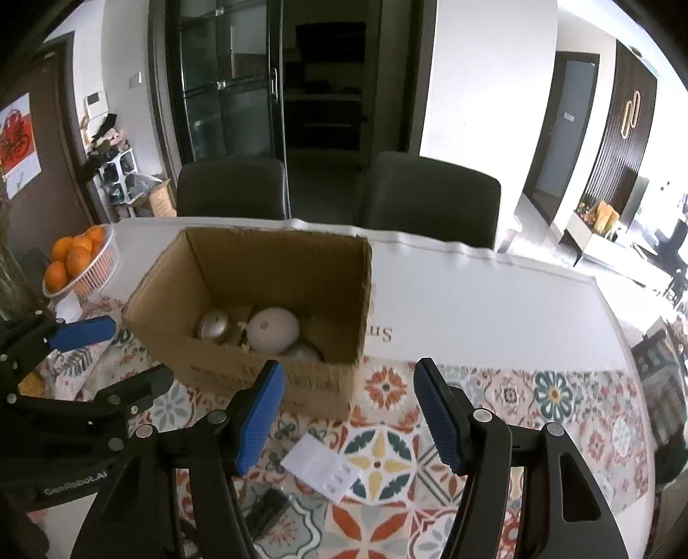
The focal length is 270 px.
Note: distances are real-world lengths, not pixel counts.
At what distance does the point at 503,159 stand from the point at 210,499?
1.497 m

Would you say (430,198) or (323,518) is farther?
(430,198)

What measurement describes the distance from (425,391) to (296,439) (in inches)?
9.04

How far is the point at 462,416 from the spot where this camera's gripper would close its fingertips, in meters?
0.066

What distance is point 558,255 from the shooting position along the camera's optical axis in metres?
1.867

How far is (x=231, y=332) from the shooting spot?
34.7 centimetres

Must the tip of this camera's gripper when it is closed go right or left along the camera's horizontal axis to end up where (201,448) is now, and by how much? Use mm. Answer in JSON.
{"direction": "left", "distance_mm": 43}

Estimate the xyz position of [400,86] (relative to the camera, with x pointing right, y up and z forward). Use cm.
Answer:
(27.7, 109.9, 104.6)

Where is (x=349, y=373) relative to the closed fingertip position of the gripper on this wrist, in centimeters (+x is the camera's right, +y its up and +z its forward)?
(0.0, -1.7, 4.7)

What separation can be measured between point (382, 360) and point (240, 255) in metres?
0.227

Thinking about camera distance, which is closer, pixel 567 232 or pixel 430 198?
pixel 430 198

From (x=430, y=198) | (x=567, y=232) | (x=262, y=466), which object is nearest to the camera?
(x=262, y=466)

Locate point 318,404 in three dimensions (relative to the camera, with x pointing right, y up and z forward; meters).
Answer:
(-0.028, -0.103, 0.238)

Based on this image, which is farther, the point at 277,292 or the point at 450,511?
the point at 277,292

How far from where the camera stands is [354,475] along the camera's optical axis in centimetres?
23.1

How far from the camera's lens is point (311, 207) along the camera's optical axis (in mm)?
1977

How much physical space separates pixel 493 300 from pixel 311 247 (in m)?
0.339

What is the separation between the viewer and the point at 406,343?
14.36 inches

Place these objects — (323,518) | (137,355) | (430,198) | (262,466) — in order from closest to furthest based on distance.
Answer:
(323,518) < (262,466) < (137,355) < (430,198)

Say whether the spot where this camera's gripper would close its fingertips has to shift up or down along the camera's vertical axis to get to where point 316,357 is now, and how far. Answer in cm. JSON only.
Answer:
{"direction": "down", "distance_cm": 3.5}

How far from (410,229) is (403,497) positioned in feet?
2.059

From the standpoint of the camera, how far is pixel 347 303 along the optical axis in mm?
342

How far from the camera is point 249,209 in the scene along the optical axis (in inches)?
23.61

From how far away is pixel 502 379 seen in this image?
1.063 feet

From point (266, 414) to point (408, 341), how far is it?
0.301 meters

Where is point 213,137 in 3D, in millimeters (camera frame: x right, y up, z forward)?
(-838, 989, 1284)

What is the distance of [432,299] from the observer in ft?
1.388
